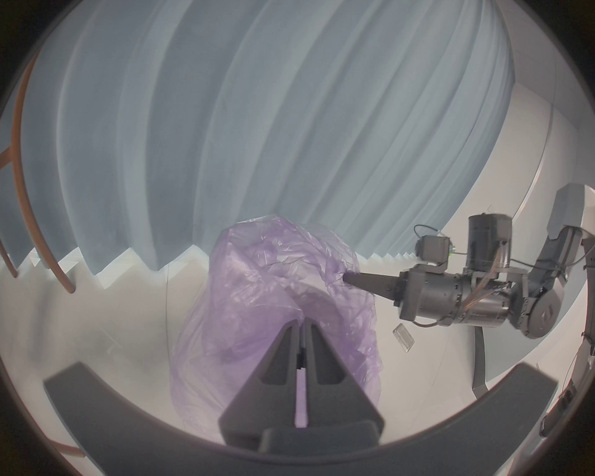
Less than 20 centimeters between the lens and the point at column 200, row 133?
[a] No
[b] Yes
a
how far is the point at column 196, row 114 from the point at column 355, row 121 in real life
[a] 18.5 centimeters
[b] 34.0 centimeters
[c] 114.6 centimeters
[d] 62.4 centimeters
b
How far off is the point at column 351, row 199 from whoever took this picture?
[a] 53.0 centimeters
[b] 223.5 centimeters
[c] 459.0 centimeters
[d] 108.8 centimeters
a
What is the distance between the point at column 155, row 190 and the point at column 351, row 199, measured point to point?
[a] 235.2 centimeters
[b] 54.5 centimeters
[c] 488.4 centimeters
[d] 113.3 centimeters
b
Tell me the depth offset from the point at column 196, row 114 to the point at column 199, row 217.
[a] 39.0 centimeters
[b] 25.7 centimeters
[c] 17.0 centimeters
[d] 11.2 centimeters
c
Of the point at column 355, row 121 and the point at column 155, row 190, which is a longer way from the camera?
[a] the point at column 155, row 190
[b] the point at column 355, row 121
b
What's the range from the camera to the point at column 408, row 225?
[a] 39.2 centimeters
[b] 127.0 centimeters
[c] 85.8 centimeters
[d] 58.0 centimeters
c
